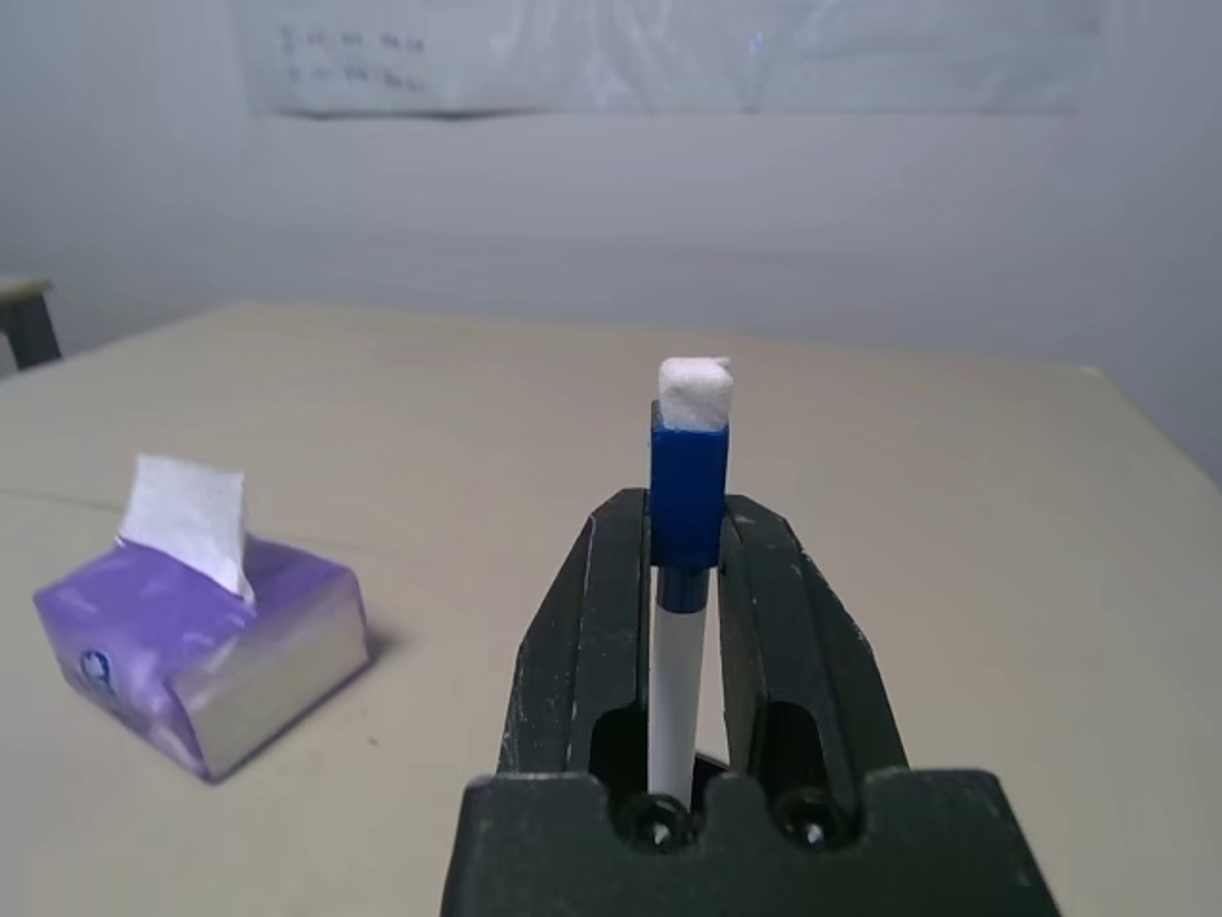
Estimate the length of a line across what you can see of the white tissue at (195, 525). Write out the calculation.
Physical size ≈ 4.8 cm
Edge pixels: (186, 564), (211, 468)
Size in pixels = √((211 - 186)² + (564 - 468)²) = 99 px
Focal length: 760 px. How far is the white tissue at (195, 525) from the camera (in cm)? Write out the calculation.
Depth = focal length · physical size / size in pixels = 760 · 4.8 / 99 = 36.8 cm
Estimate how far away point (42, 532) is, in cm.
52.7
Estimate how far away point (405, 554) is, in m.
0.50
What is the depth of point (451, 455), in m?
0.66
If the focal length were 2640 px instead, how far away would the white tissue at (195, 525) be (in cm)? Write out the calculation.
Depth = focal length · physical size / size in pixels = 2640 · 4.8 / 99 = 128.0 cm
